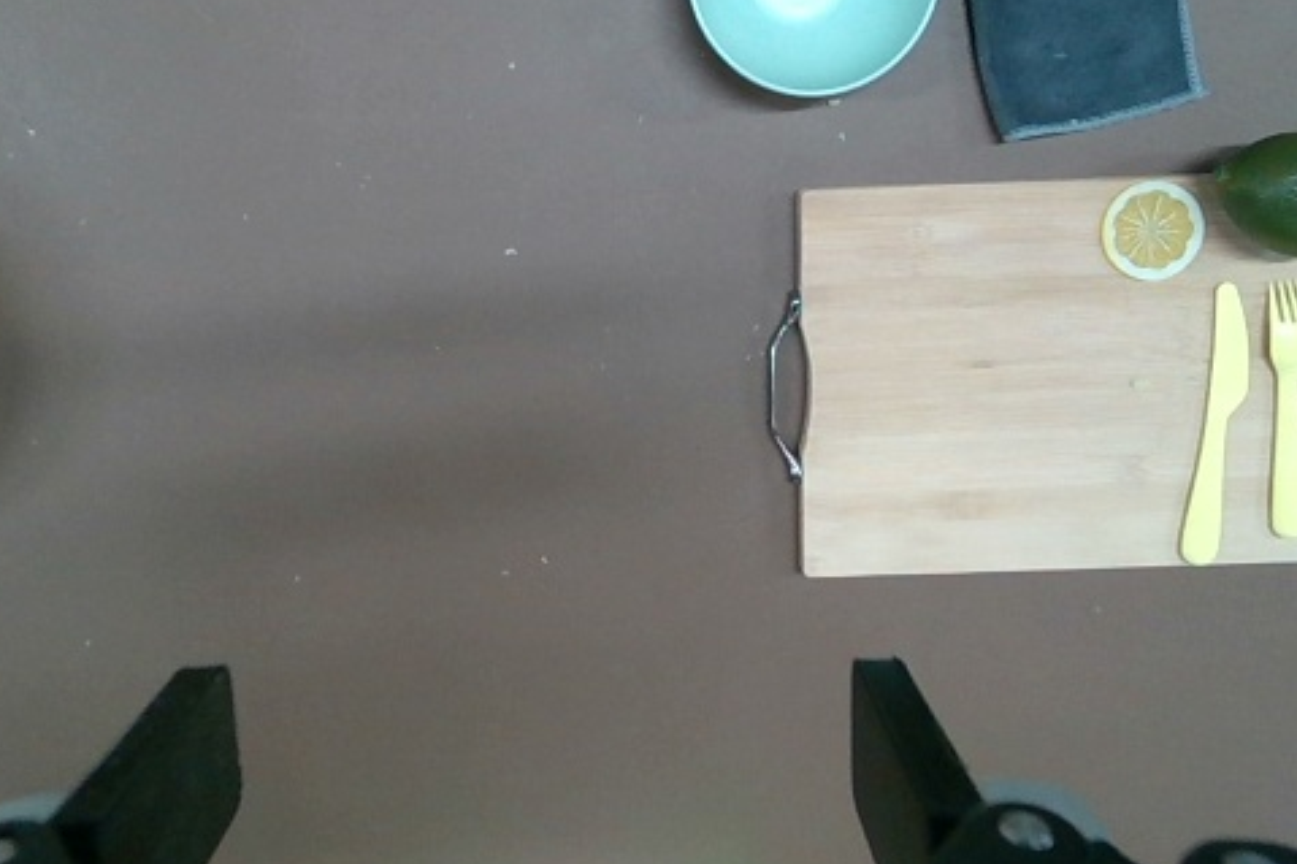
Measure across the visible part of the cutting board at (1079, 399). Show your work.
Real size ≈ 23.6 cm
Edges: (1073, 183), (1085, 567)
Apparent size = √((1085 - 1073)² + (567 - 183)²) = 384 px
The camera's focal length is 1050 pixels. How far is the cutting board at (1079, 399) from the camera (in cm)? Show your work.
Depth = focal length · real size / apparent size = 1050 · 23.6 / 384 = 64.5 cm
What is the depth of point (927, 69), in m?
0.604
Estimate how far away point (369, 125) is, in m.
0.611
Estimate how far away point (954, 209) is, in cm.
60.9
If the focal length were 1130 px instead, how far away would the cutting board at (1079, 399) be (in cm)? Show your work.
Depth = focal length · real size / apparent size = 1130 · 23.6 / 384 = 69.4 cm
